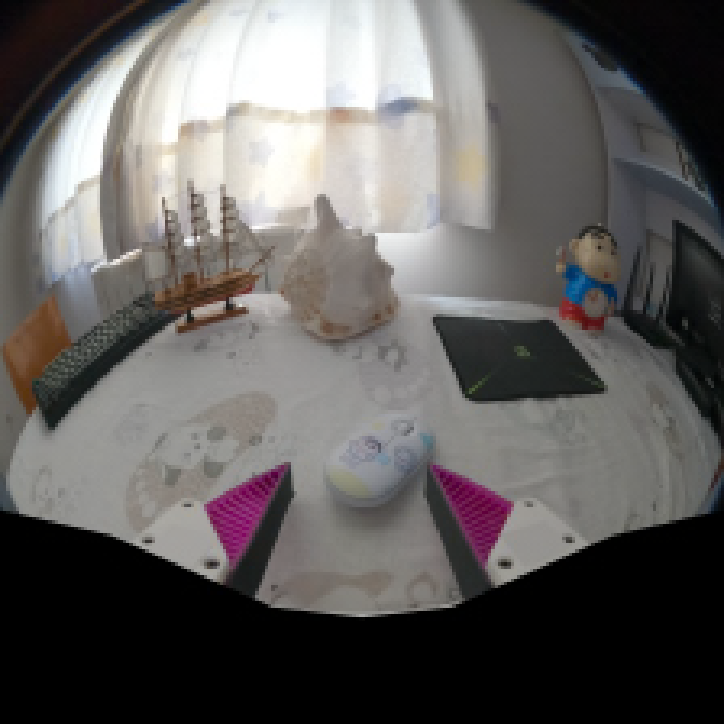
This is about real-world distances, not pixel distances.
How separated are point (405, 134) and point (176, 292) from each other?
1.721 ft

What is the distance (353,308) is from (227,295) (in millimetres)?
216

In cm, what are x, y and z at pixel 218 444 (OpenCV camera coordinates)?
(-13.2, 7.6, 22.7)

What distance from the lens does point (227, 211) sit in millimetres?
352

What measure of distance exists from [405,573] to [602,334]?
60.1 cm

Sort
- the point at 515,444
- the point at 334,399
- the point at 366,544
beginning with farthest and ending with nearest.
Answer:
the point at 334,399, the point at 515,444, the point at 366,544

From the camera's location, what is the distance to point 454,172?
56.7cm

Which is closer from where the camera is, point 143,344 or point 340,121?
point 143,344

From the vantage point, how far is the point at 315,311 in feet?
1.282

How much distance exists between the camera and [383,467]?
191mm

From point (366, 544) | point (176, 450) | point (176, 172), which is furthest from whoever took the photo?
point (176, 172)

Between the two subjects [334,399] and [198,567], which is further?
[334,399]

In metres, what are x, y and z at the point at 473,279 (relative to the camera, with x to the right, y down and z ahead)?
(0.317, -0.232, 0.740)

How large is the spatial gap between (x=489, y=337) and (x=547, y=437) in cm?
19.7

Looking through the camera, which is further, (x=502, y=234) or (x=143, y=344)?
(x=502, y=234)

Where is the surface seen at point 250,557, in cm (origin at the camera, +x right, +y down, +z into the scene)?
(-4.0, 7.0, 7.5)

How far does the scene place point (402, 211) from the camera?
534 mm

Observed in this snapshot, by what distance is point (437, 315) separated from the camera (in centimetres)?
45.9

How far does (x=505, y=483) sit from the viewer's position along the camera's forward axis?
0.200m

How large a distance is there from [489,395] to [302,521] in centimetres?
23.0

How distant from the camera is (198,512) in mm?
85

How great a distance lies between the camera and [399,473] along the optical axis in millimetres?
191

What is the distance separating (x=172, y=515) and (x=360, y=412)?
0.209 meters
